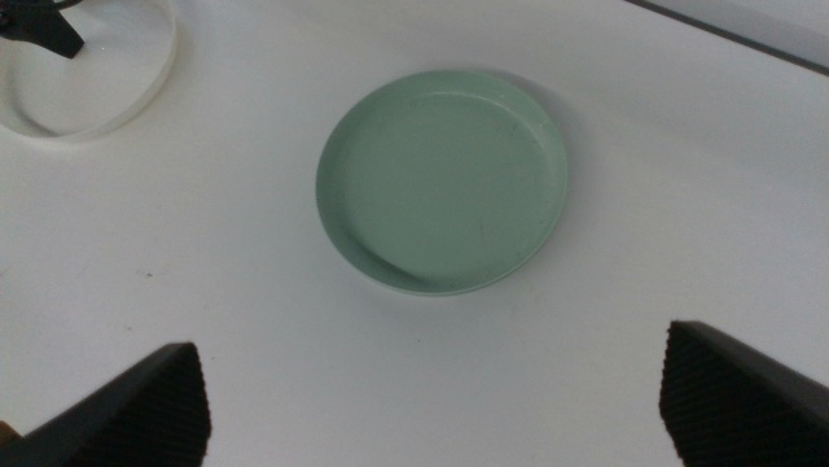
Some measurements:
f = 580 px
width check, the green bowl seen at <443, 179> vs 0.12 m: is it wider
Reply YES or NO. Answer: YES
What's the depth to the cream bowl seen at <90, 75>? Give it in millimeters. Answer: 525
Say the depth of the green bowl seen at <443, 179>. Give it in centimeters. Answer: 44.1
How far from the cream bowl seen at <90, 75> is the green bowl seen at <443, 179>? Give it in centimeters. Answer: 33.7
